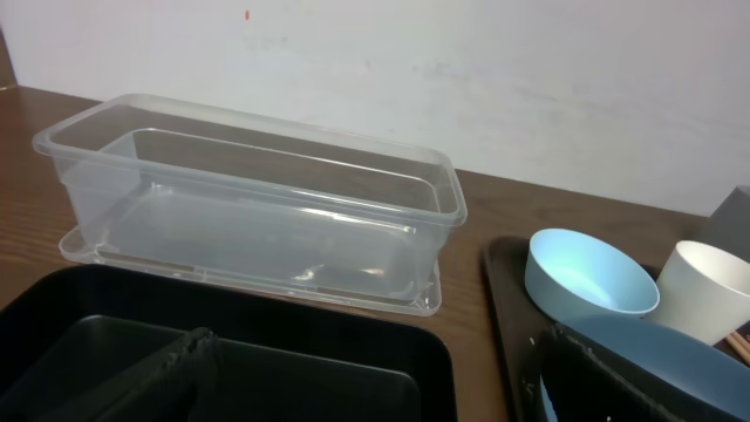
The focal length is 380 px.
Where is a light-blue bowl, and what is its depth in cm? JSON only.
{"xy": [587, 281], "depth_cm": 40.5}
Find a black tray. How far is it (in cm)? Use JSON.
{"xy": [324, 365], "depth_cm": 27.5}
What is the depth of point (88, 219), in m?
0.301
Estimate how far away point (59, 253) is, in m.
0.320
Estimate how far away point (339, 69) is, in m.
0.556
